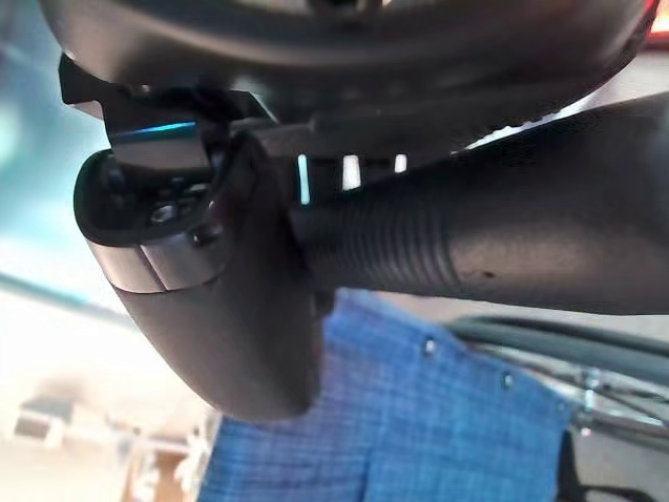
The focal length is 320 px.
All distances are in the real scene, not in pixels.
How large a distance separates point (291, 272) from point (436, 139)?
48 millimetres

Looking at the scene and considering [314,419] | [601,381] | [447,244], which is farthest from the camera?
[601,381]

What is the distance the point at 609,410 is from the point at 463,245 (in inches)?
18.63

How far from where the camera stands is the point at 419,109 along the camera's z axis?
62 mm

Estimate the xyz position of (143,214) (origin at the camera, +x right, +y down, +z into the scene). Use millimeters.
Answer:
(-37, -7, 62)

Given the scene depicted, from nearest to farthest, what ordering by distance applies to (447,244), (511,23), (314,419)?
(511,23), (447,244), (314,419)

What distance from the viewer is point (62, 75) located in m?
0.063

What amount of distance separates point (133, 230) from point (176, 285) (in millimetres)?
13

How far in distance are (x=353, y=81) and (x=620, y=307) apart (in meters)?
0.067

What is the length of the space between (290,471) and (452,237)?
14.7 centimetres

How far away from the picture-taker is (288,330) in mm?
87

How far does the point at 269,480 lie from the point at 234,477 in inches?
0.66

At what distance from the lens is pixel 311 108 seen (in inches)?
2.42

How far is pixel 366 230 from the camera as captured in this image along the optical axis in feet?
0.270

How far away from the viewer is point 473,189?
2.78 inches

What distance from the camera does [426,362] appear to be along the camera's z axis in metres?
0.217

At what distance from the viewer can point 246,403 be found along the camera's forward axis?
91 millimetres

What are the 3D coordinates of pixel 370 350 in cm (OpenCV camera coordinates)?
(2.2, 6.0, 19.1)

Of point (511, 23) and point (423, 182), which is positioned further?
point (423, 182)

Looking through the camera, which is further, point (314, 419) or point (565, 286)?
point (314, 419)

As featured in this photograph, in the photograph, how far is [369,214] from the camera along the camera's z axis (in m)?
0.083

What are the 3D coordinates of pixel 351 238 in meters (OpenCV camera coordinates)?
(0.005, -0.003, 0.084)
